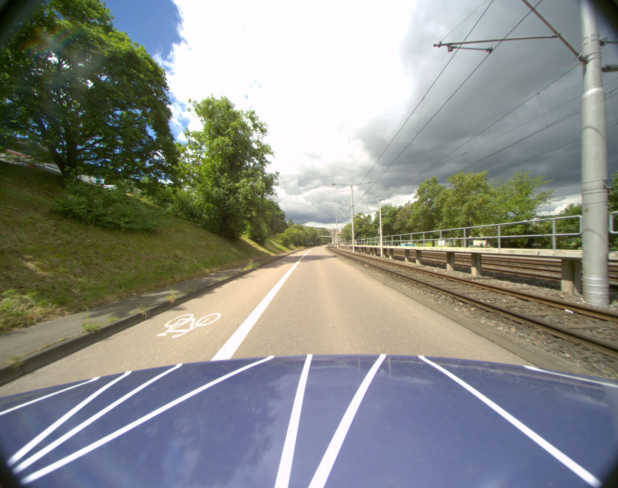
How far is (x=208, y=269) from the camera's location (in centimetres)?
1159

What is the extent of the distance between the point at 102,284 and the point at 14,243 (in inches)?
87.5

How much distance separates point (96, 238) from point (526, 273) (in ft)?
58.1

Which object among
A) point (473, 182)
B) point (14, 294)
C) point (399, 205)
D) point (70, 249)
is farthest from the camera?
point (399, 205)

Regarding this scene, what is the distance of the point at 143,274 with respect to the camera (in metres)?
7.92

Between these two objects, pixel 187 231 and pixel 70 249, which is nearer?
pixel 70 249

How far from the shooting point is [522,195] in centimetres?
3154

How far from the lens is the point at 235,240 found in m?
22.6

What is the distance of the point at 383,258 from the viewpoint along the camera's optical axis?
64.8 ft

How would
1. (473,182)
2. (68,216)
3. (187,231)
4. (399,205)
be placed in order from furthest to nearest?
1. (399,205)
2. (473,182)
3. (187,231)
4. (68,216)

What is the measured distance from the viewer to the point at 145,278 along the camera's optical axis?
7.68m

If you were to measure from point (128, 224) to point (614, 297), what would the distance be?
55.6 feet

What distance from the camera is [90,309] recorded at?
5.27 meters

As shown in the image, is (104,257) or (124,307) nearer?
(124,307)

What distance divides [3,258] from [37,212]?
440 centimetres

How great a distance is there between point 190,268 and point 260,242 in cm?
2012

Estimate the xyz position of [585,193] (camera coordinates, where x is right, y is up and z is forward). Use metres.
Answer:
(6.18, 1.19, 4.86)

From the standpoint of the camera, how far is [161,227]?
14004 mm

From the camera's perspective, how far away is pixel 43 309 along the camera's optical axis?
457 centimetres

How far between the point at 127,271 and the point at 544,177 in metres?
46.4

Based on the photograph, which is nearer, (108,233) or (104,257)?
(104,257)

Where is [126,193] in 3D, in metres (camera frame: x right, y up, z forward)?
(-8.79, 2.51, 10.37)

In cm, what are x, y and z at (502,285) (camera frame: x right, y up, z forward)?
(707, -144, 798)
